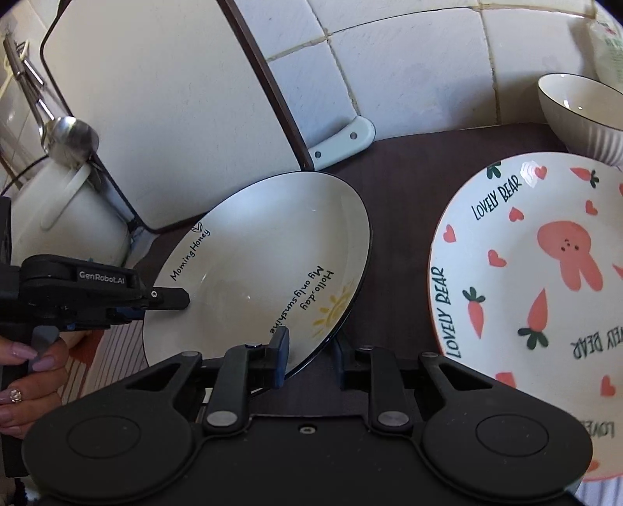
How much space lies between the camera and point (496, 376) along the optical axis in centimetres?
10.7

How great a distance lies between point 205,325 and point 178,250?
81 mm

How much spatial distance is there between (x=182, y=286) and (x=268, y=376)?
0.158 m

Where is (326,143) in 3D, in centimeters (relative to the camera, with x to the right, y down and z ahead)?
(2.0, -12.4, 26.7)

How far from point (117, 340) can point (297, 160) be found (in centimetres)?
27.6

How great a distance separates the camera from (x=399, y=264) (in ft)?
0.598

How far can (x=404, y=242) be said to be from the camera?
19.1 cm

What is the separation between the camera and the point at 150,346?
0.179 meters

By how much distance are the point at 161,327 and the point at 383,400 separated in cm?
18.0

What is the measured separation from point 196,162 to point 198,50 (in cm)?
12.5

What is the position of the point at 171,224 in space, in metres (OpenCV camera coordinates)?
(-0.183, -0.061, 0.362)

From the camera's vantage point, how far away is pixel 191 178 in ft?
0.979

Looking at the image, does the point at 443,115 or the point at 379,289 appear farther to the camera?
the point at 443,115

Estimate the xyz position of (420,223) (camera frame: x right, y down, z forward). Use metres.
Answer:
(0.082, -0.033, 0.194)

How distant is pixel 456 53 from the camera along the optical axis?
0.611 ft

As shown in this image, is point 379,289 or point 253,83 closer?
point 379,289

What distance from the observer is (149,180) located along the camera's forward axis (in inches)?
12.41

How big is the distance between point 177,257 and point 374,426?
223 mm

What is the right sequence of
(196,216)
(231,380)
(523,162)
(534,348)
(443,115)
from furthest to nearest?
(196,216)
(443,115)
(523,162)
(534,348)
(231,380)

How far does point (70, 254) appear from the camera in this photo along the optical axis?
0.288m

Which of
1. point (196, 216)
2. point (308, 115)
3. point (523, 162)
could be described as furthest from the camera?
point (196, 216)

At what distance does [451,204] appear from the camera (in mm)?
149

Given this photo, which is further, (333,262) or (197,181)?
(197,181)
